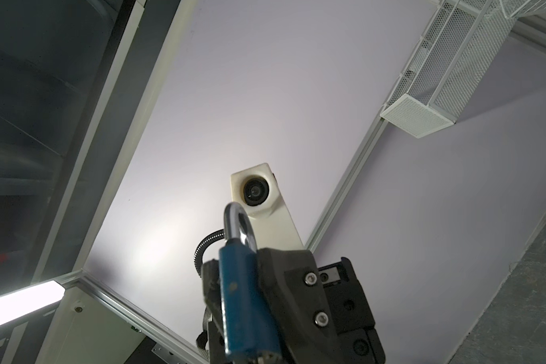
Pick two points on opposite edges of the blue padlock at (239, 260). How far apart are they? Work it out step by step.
Physical size ≈ 5.6 cm
Edges: (231, 202), (253, 357)
Size in the image = √((253 − 231)² + (357 − 202)²) = 157 px
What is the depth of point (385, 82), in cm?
62.4
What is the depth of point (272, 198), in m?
0.192
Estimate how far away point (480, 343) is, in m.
0.545
